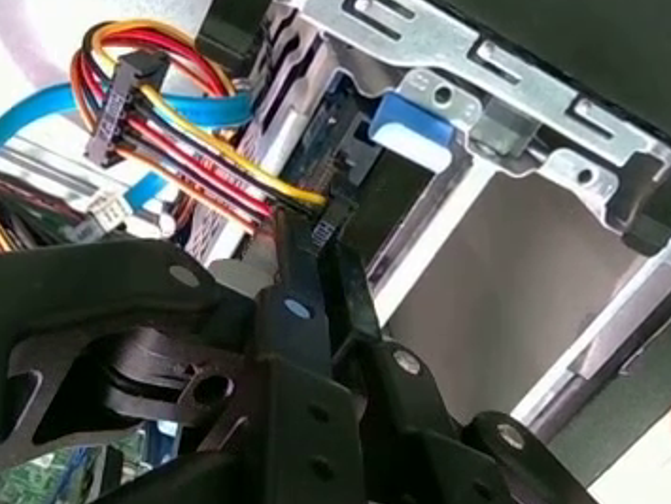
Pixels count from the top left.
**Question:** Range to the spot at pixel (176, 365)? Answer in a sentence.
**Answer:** From where the picture was taken, the spot at pixel (176, 365) is about 10.9 centimeters away.

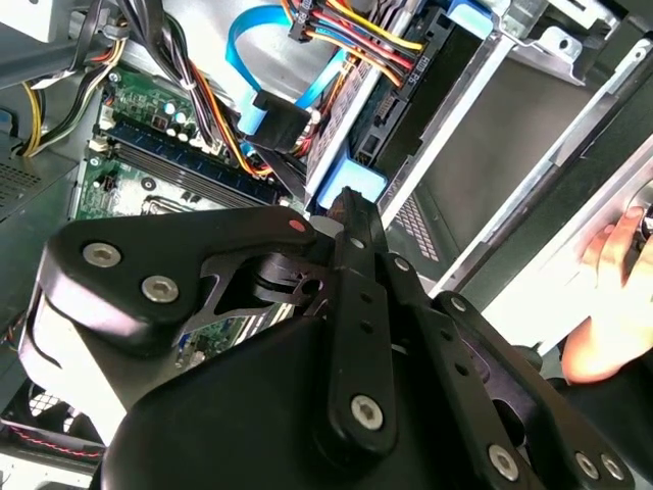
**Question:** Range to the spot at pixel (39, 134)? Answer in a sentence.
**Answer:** From where the picture was taken, the spot at pixel (39, 134) is about 29.2 centimeters away.

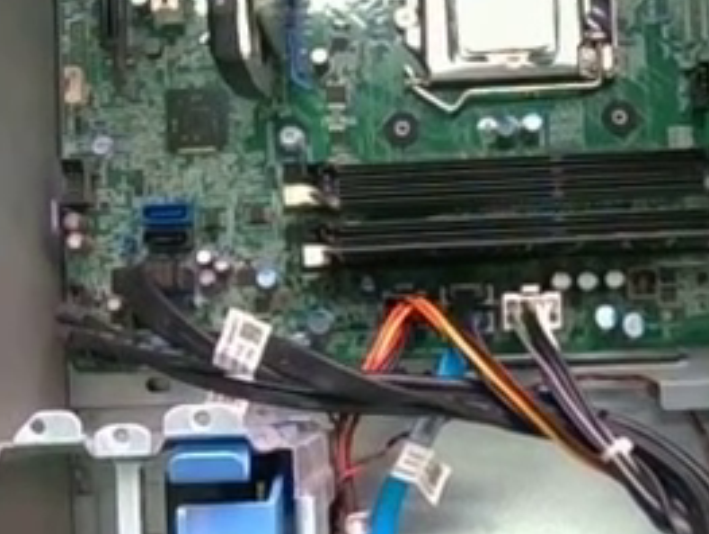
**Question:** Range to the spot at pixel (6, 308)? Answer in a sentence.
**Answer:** From where the picture was taken, the spot at pixel (6, 308) is about 32.7 centimeters away.

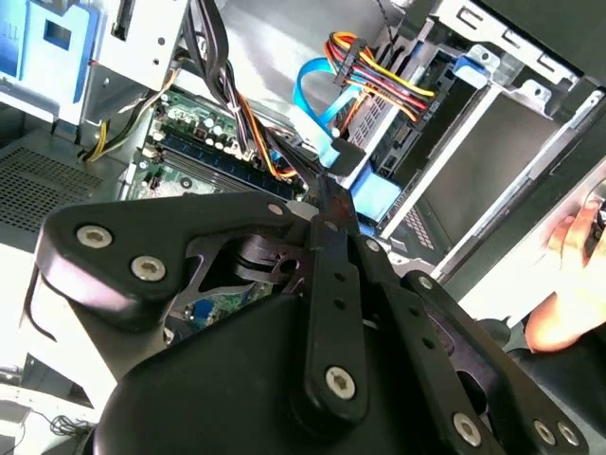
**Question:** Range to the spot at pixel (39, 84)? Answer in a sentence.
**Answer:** From where the picture was taken, the spot at pixel (39, 84) is about 17.7 centimeters away.

